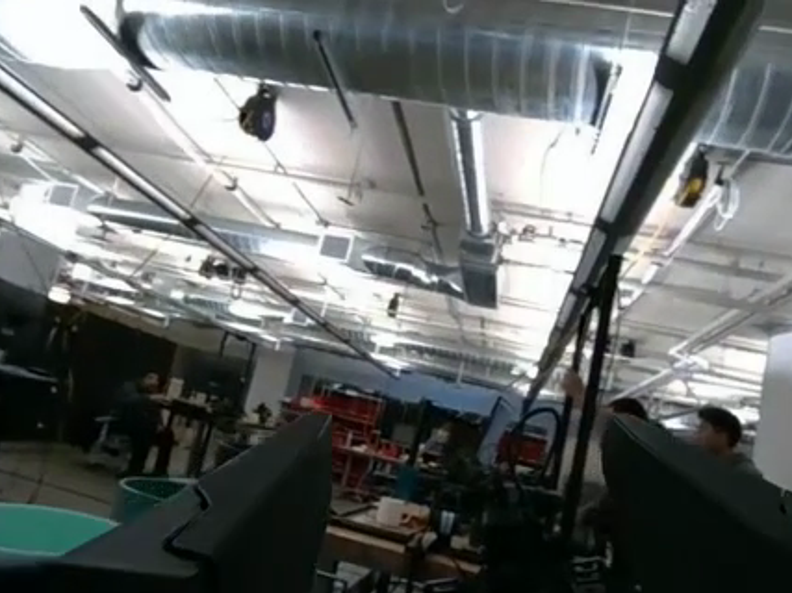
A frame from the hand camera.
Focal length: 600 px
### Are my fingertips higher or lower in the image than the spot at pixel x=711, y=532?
Higher

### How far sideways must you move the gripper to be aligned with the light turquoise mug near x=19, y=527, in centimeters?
Left: 20.9 cm

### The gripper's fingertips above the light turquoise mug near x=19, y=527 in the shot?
Yes

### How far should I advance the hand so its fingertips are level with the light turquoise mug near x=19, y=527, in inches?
5.7 in

